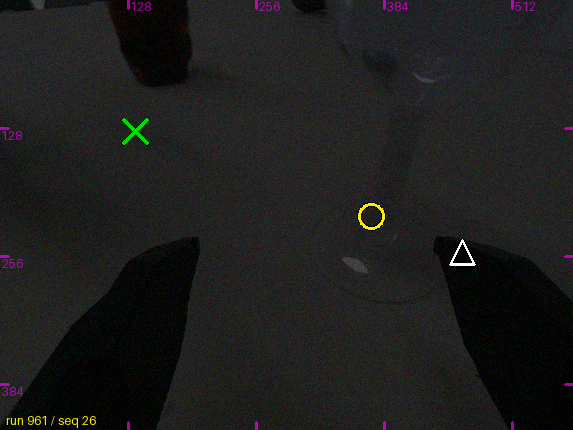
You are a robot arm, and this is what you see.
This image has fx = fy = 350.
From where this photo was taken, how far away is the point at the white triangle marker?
~3.5 inches
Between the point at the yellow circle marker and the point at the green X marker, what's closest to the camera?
The point at the yellow circle marker
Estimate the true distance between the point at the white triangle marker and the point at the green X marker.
~10.3 inches
